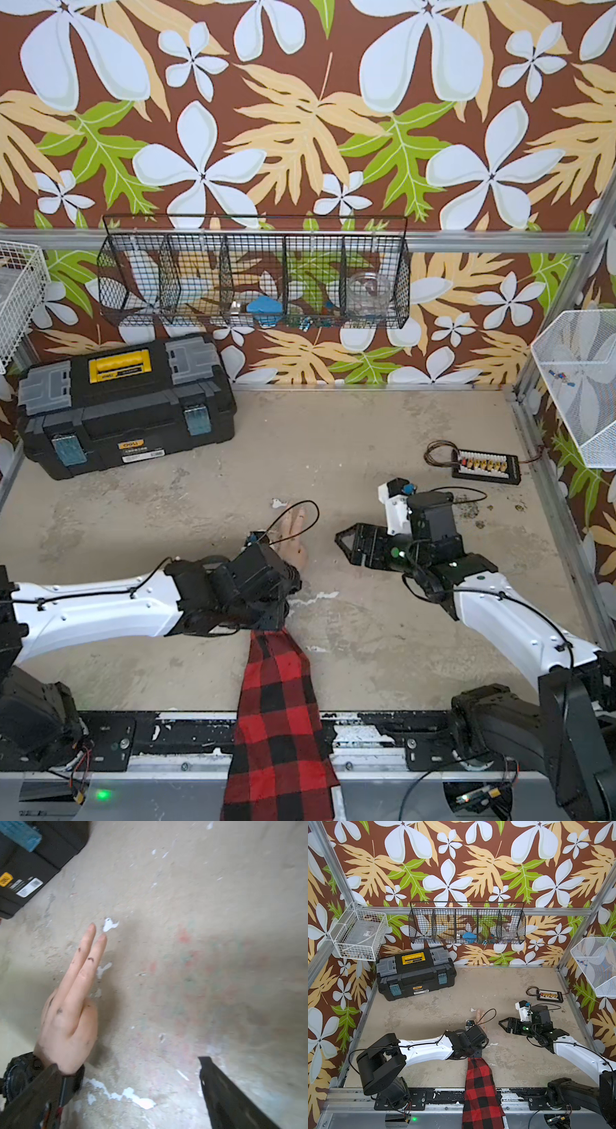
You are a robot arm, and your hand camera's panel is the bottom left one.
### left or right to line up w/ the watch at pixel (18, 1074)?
Left

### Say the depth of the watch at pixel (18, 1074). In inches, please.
~7.0 in

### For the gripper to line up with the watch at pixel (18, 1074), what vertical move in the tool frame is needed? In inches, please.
Down 3.0 in

